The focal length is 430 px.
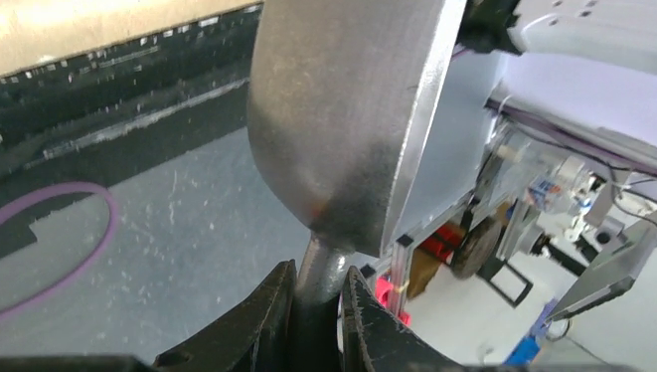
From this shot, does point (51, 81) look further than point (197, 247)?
No

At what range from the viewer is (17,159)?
1.022 feet

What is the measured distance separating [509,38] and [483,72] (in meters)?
0.337

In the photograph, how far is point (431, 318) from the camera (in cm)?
276.1

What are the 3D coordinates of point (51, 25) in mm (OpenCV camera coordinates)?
(-185, -107, 290)

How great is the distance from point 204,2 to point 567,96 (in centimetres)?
66.4

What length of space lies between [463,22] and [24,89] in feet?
1.385

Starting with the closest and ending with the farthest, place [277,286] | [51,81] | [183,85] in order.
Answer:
1. [277,286]
2. [51,81]
3. [183,85]

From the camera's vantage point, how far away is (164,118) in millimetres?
373

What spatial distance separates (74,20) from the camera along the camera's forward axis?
298 millimetres

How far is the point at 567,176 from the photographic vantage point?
0.855 metres

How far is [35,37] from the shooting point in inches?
11.33

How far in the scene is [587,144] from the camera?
2.473ft

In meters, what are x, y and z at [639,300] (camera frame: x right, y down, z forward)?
(1.857, 0.685, 2.447)

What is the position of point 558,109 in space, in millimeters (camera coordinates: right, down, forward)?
(426, -141, 777)

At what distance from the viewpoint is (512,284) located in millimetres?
2393

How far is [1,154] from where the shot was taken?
0.303 metres

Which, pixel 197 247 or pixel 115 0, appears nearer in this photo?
pixel 115 0

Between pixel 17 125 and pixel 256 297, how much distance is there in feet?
0.947

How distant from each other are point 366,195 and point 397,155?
1.2 centimetres

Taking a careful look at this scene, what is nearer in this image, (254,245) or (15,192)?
(15,192)

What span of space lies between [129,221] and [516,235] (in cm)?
140.7

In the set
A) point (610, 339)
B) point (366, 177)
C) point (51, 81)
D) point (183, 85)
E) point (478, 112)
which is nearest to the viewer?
point (366, 177)
